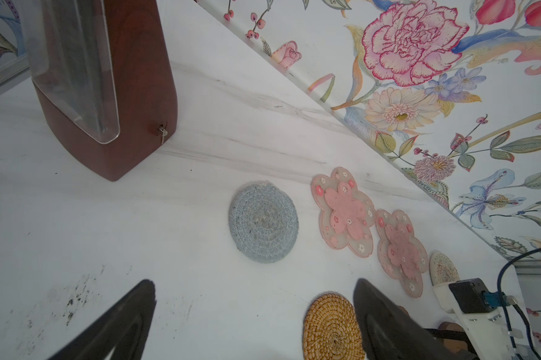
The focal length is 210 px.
gap fingertips the grey woven coaster at (262, 222): 19 centimetres
